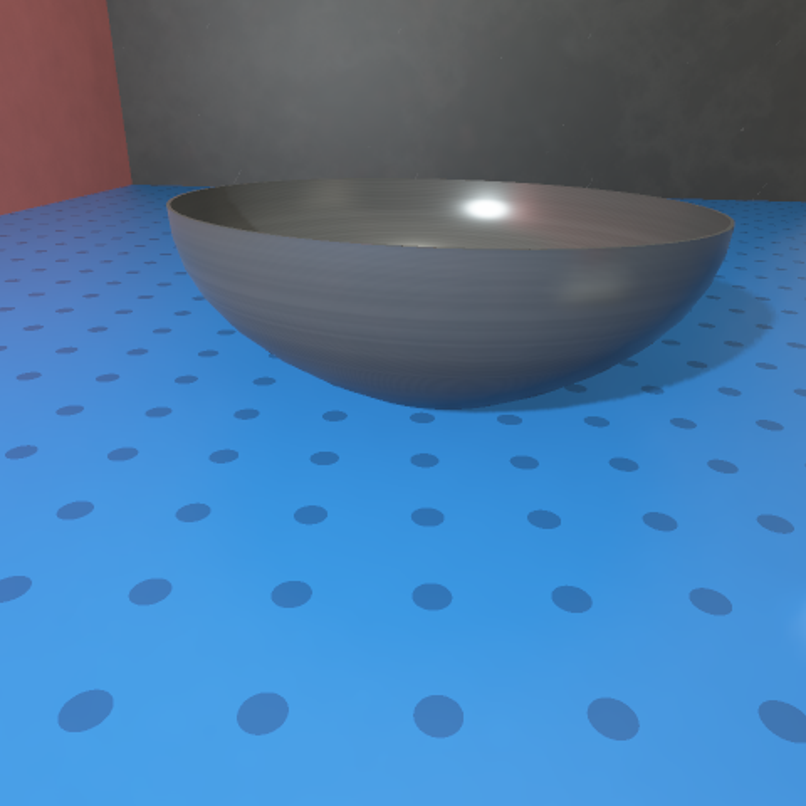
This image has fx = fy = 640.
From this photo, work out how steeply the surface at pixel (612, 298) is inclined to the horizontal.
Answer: ~75°.
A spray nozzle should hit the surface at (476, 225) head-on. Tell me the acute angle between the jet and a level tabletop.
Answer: ~24°.
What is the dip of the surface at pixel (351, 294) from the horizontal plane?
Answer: ~75°.
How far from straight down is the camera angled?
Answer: ~66°.
